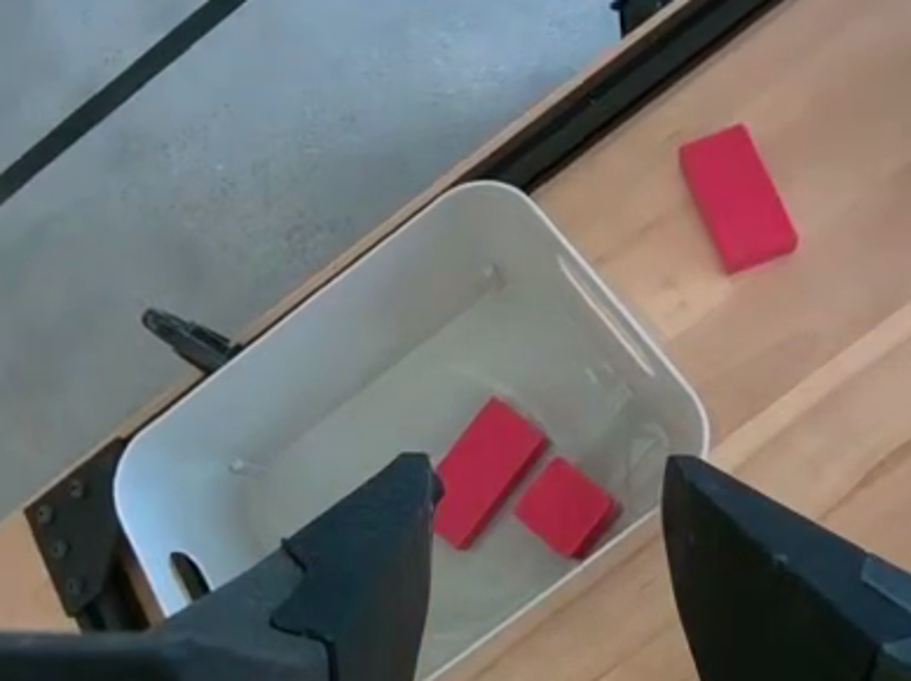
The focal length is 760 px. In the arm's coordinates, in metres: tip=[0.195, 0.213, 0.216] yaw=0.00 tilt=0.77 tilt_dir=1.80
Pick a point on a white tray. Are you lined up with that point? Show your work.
White tray: at (272, 436)
Spot straight below the gripper: (617, 614)
Offset right in the picture ≈ -0.148 m
Offset up in the picture ≈ 0.077 m
Picture right, in the arm's axes = (cos(yaw), sin(yaw)) = (cos(0.00), sin(0.00)) = (1.000, 0.000)
Picture up, in the arm's axes = (-sin(yaw), cos(yaw)) = (0.000, 1.000)
Move = offset right · picture right + offset up · picture up = -0.148 · (1.000, 0.000) + 0.077 · (0.000, 1.000) = (-0.148, 0.077) m
New position = tip + move = (0.195, 0.213) + (-0.148, 0.077) = (0.047, 0.290) m
Length of the move = √((-0.148)² + 0.077²) = 0.167 m
Lined up (within 0.02 m)? 0.167 ≥ 0.02, so no
